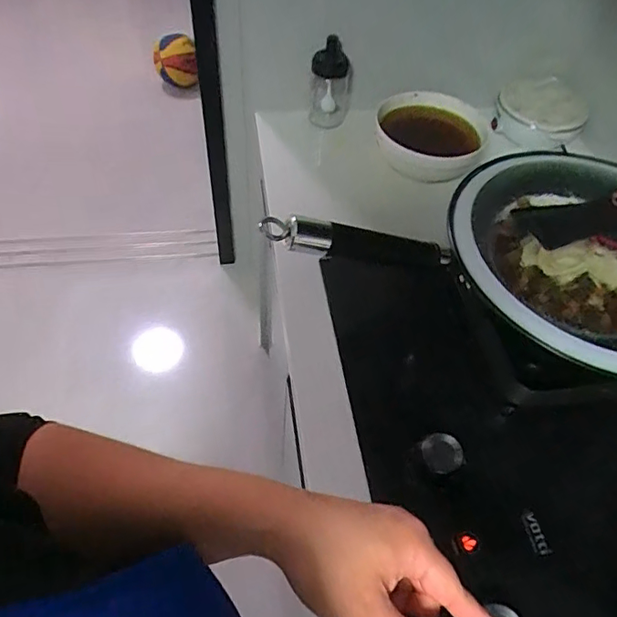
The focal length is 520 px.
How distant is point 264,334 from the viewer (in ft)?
4.980

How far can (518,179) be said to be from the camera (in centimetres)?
63.0

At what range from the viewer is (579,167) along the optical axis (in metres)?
0.635

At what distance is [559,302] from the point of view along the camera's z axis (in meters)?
0.530

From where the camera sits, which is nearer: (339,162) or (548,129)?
(548,129)

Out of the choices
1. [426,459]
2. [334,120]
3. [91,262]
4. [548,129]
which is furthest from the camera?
[91,262]

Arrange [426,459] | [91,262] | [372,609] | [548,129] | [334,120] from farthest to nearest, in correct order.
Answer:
1. [91,262]
2. [334,120]
3. [548,129]
4. [426,459]
5. [372,609]

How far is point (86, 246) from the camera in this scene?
174.7 cm

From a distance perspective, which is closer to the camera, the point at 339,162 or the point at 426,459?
the point at 426,459

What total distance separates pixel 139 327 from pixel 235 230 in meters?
0.520

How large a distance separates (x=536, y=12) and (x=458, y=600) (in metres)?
1.111

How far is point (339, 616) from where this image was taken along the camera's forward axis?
0.888 ft

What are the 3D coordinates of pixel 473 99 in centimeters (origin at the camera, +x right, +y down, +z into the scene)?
(35.3, -44.7, 111.6)

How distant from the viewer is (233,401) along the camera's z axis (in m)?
1.728

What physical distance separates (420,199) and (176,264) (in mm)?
966

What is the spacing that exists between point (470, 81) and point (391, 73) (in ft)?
0.625

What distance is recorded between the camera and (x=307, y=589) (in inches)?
10.82

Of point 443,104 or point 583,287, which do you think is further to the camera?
point 443,104

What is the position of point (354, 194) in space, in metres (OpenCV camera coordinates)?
(0.104, -0.256, 1.172)

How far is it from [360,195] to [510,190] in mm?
549

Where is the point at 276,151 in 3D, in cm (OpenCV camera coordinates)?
(-6.7, -32.4, 107.1)

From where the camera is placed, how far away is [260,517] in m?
0.283

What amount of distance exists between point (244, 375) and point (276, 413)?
15.8cm
